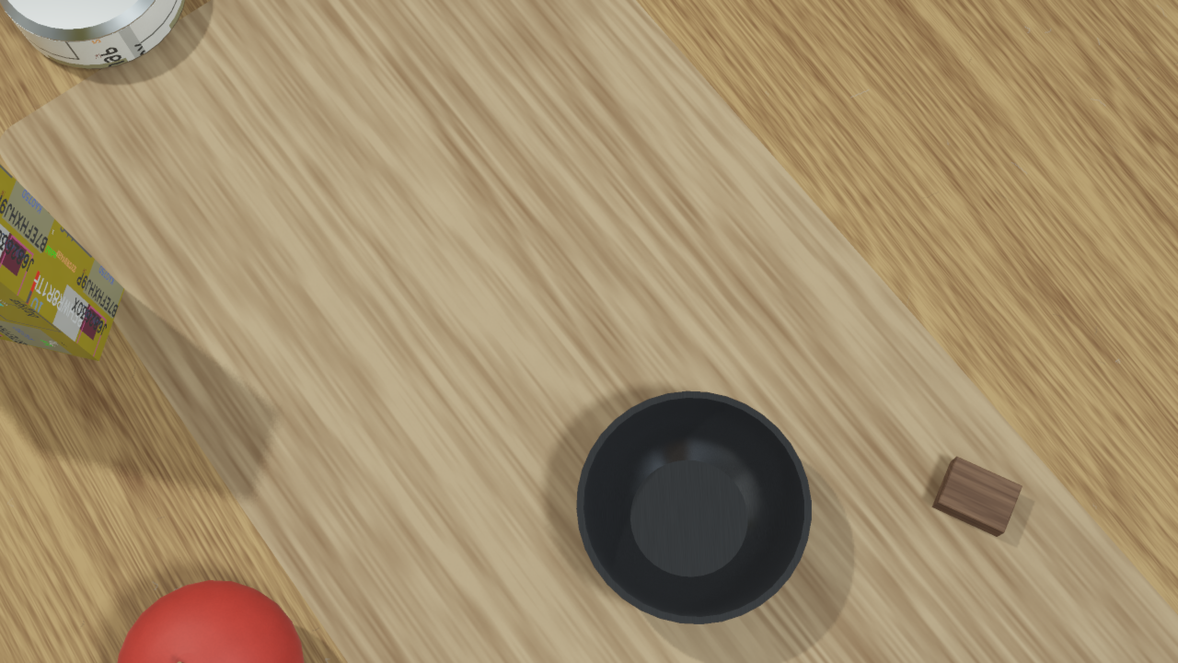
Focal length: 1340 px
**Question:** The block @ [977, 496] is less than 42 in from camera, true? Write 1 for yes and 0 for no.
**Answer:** 1

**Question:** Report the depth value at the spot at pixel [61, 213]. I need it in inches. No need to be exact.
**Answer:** 25 in from the camera.

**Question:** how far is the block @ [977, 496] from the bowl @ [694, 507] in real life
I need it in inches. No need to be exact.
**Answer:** roughly 5 in

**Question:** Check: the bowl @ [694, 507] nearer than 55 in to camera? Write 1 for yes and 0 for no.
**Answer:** 1

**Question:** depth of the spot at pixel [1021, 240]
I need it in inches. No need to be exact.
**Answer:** Around 25 in.

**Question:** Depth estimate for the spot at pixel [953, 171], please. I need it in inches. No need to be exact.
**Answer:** The spot at pixel [953, 171] sits about 25 in away.

